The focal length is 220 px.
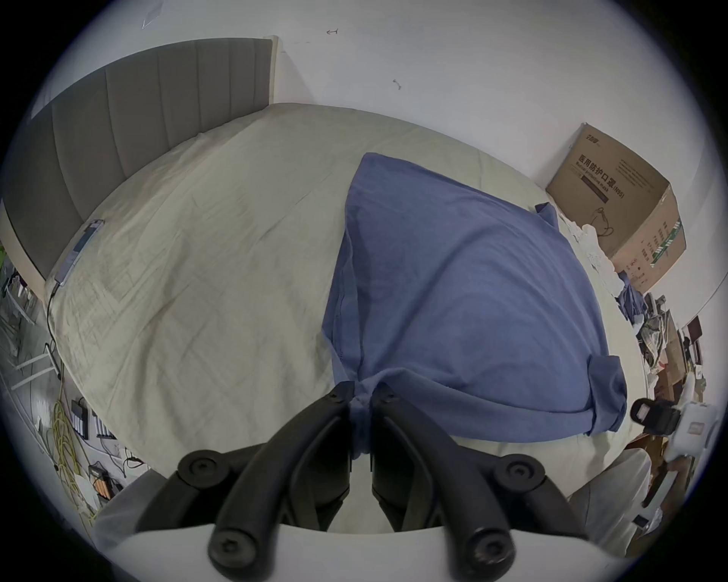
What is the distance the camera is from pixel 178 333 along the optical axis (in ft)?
0.46

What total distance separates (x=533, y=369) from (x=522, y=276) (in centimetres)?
14.4

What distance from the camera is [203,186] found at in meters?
0.26

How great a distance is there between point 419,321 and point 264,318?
0.14 meters

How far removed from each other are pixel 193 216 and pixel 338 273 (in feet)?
0.71

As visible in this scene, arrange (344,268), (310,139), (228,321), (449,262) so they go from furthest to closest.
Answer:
1. (310,139)
2. (449,262)
3. (344,268)
4. (228,321)

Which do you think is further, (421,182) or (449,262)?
(421,182)

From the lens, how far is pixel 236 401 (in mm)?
129

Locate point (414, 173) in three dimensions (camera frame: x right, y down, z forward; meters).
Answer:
(0.100, -0.233, 0.377)

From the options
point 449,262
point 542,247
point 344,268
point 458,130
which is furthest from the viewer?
point 458,130

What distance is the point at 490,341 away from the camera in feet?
0.66

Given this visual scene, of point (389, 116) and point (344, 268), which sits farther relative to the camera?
point (389, 116)

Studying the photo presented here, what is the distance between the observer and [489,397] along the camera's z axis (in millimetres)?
168

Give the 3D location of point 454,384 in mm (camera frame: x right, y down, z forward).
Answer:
(79, 82, 169)

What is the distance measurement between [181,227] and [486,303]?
1.278ft

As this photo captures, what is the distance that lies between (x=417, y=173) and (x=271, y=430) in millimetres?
456

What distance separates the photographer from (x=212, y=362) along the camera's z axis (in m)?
0.14

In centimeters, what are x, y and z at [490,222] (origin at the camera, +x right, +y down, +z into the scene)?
(22.9, -12.5, 33.5)

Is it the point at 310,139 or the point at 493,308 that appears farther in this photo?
the point at 310,139

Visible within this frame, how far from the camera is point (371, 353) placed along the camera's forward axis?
17.0 cm

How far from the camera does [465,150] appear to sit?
65.4cm

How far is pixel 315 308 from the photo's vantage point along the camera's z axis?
18.5 cm

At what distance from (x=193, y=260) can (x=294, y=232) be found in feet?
0.39
